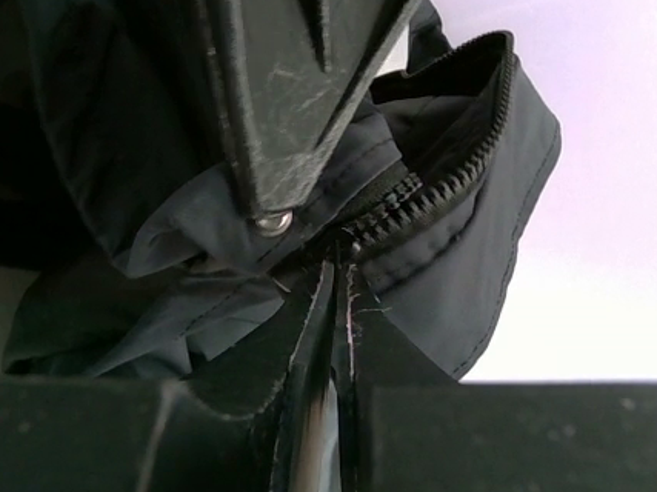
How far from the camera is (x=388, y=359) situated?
88 millimetres

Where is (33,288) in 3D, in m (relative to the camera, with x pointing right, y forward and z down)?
(-0.126, 0.265, 0.018)

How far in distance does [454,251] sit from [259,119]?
72mm

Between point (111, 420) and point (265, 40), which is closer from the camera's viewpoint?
point (111, 420)

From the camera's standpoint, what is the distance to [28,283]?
0.913 feet

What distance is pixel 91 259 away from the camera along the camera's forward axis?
0.816 feet

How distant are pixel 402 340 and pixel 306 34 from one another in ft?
0.24

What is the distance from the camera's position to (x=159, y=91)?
225 millimetres

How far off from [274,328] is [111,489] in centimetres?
7.1

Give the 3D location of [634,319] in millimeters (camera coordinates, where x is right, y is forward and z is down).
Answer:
(379, 730, 91)

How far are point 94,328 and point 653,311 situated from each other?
0.68 metres

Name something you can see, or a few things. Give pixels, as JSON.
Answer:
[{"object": "zipper", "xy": [445, 177]}]

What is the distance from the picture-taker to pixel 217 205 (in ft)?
0.47

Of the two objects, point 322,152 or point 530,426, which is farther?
point 322,152

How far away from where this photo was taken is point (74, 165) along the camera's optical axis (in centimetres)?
20.2

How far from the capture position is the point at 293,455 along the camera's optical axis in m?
0.06

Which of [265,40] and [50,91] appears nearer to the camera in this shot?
[265,40]

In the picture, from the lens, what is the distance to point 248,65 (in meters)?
0.12
